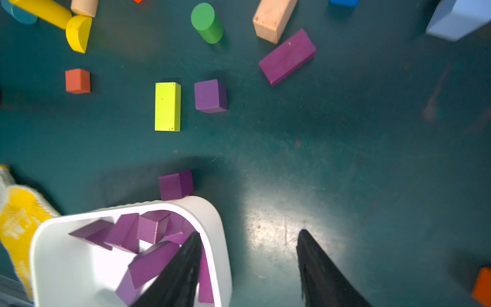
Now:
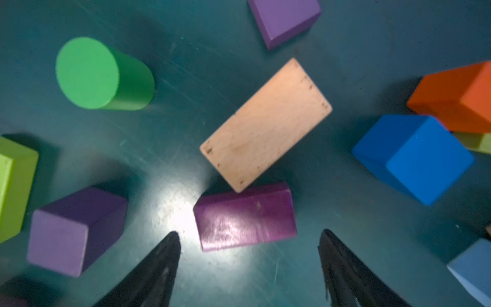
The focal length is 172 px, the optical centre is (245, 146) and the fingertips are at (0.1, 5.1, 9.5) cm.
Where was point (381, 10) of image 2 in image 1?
out of view
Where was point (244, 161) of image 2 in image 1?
[273, 14]
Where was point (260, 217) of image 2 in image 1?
[291, 50]
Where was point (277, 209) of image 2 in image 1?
[299, 42]
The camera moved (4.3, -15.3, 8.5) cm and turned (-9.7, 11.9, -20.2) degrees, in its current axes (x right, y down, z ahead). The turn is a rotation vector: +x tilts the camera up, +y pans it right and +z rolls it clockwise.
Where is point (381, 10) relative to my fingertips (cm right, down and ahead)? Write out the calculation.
Match in image 1: out of view, so can't triangulate
Depth by eye ≈ 9.7 cm
Right of the camera ≈ 7.7 cm
Down from the camera ≈ -7.1 cm
Offset = (right, down, depth) - fingertips = (7.7, -7.1, 9.7) - (0.1, 5.1, 9.5) = (7.6, -12.2, 0.2) cm
Between the fingers? no
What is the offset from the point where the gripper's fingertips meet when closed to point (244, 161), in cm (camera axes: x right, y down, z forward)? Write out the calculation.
Match in image 1: (273, 14)
Lens distortion: small, but non-square pixels can throw off triangulation
Depth by eye ≈ 8.1 cm
Right of the camera = (x - centre x) · depth / focal length = (244 - 245) · 8.1 / 172 = 0.0 cm
Down from the camera = (y - centre y) · depth / focal length = (161 - 146) · 8.1 / 172 = 0.7 cm
Offset = (right, down, depth) - fingertips = (0.0, 0.7, 8.1) - (0.1, 5.1, 9.5) = (-0.1, -4.4, -1.4) cm
Between the fingers? no
